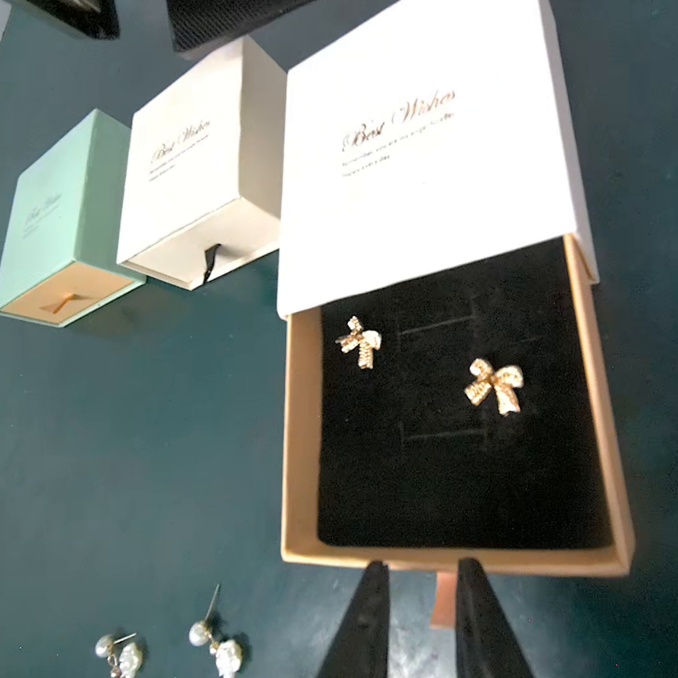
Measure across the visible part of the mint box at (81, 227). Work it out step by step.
Physical size ≈ 12.7 cm
Opposite edges: (62, 326), (104, 113)
Size in the image = √((104 - 62)² + (326 - 113)²) = 217 px
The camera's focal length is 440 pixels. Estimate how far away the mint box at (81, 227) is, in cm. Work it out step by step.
Distance from the camera = focal length × physical size / size in the image = 440 × 12.7 / 217 = 25.8 cm
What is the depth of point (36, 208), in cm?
26.4
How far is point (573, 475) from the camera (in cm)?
10.5
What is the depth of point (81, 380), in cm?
26.5
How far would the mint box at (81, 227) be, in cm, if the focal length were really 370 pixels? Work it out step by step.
Distance from the camera = focal length × physical size / size in the image = 370 × 12.7 / 217 = 21.7 cm
